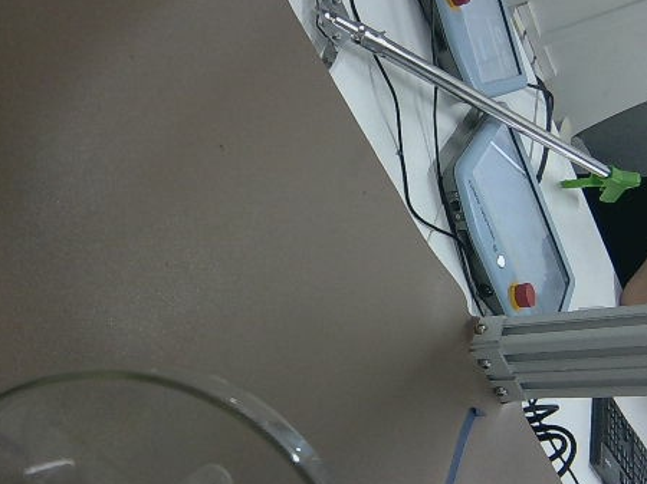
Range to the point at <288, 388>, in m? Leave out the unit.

0.332

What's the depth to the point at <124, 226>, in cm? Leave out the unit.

27.0

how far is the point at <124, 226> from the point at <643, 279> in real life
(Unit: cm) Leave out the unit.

118.4

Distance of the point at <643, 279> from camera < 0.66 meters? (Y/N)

N.

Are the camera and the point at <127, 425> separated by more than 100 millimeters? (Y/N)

Y.

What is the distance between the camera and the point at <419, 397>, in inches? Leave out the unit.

16.8

